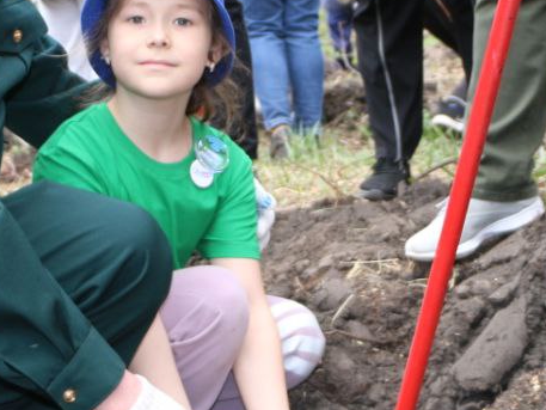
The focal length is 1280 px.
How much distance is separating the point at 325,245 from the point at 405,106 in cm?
63

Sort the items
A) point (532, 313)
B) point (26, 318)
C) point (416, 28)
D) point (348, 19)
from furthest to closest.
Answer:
point (348, 19)
point (416, 28)
point (532, 313)
point (26, 318)

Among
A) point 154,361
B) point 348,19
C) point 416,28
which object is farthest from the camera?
point 348,19

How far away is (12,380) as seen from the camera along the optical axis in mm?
2127

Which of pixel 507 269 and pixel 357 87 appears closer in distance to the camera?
pixel 507 269

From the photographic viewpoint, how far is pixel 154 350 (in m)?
2.47

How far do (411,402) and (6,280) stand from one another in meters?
0.69

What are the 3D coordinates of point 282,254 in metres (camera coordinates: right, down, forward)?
(0.03, 0.14, 3.85)

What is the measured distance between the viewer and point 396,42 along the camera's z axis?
4.05m

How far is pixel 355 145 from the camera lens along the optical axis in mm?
5995

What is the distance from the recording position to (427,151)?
5.02 m

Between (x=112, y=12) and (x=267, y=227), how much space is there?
74 cm

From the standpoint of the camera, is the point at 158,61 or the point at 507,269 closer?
the point at 158,61

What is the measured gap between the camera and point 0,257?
206 cm

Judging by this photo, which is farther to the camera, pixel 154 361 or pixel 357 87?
pixel 357 87

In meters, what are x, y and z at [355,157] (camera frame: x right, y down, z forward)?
(0.33, -0.19, 5.08)

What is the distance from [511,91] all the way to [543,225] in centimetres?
36

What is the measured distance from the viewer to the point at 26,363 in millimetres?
2106

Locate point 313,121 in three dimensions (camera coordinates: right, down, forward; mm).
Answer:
(180, -373, 5672)

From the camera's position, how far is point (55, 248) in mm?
2362

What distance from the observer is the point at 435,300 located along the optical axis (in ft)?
6.93

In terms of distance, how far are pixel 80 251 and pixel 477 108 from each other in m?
0.78

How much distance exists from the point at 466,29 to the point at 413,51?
328 millimetres
